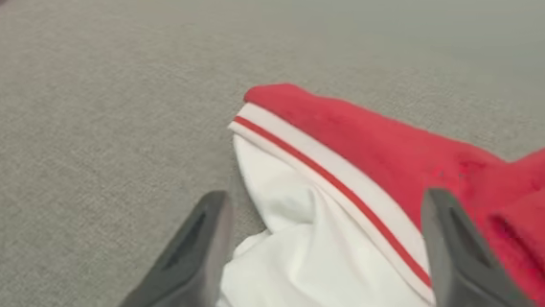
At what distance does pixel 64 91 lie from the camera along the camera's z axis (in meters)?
0.296

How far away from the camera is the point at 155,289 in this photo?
81 millimetres

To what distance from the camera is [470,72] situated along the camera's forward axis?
0.345 metres

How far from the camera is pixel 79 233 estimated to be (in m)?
0.207

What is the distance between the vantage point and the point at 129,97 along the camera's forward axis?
29.0cm

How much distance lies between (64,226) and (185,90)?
11.5cm

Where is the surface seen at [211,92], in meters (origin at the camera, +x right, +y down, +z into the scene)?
(-0.037, -0.037, 0.294)

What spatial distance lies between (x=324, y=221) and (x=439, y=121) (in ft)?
0.437

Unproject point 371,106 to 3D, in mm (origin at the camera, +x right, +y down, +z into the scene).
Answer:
(59, -28, 282)

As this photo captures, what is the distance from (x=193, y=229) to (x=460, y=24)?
60.7 cm

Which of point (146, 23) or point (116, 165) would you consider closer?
point (116, 165)

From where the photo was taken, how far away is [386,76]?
32.5cm

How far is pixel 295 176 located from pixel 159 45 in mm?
196

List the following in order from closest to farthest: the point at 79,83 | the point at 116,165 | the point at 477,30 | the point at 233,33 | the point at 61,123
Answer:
the point at 116,165, the point at 61,123, the point at 79,83, the point at 233,33, the point at 477,30

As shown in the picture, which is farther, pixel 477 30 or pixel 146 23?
pixel 477 30

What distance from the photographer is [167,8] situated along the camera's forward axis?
1.387 ft

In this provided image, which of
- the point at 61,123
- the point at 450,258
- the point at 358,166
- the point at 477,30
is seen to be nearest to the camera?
the point at 450,258

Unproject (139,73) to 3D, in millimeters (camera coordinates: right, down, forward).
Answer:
(-85, -51, 315)

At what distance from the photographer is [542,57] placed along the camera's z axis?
0.569 m

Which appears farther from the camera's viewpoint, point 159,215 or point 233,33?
point 233,33

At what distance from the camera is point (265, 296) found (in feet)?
0.477

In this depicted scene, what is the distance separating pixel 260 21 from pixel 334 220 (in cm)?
26.6

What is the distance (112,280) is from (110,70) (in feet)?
0.556
